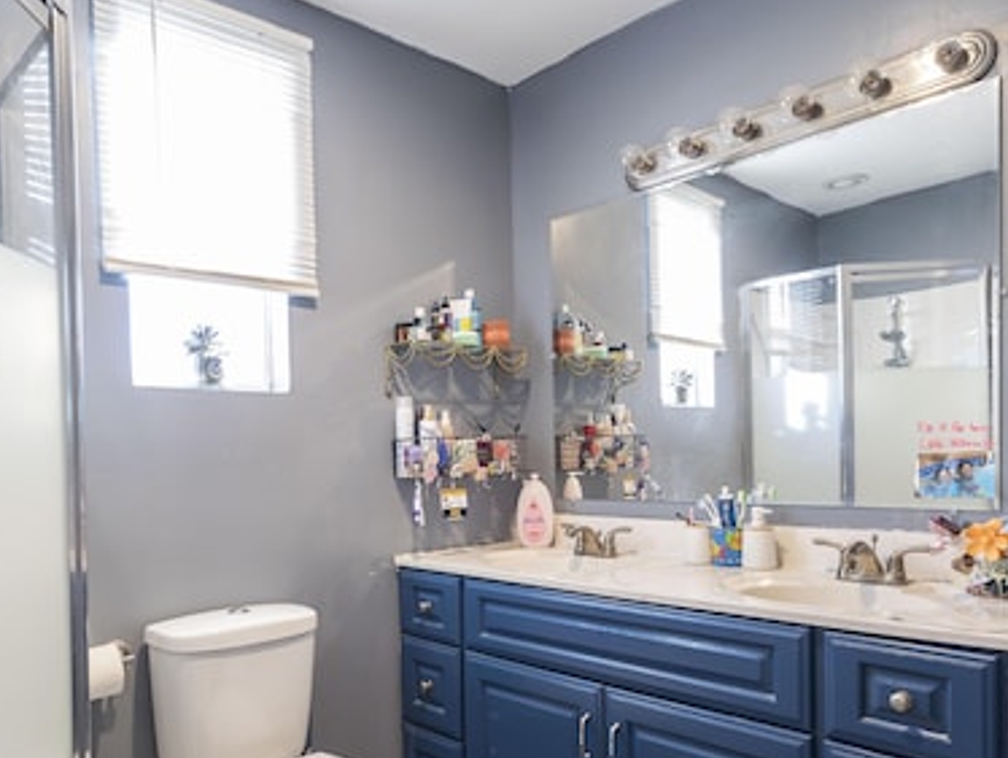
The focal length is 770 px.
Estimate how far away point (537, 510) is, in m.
2.44
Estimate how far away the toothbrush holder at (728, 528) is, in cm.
200.8
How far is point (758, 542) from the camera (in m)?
1.95
